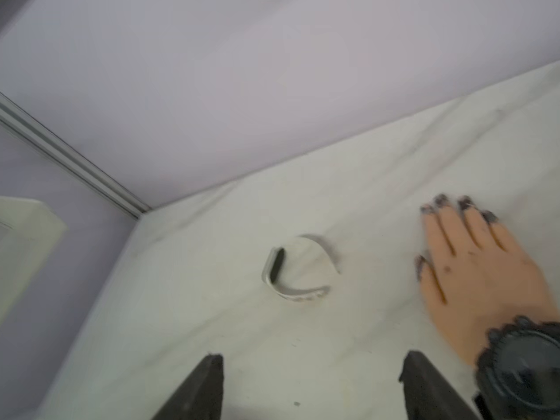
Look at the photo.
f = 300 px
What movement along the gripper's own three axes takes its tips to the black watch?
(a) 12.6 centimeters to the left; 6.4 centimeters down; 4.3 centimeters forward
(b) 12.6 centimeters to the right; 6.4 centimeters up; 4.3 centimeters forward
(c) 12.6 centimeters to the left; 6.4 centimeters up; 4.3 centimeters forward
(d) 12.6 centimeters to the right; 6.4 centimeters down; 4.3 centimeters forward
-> (d) 12.6 centimeters to the right; 6.4 centimeters down; 4.3 centimeters forward
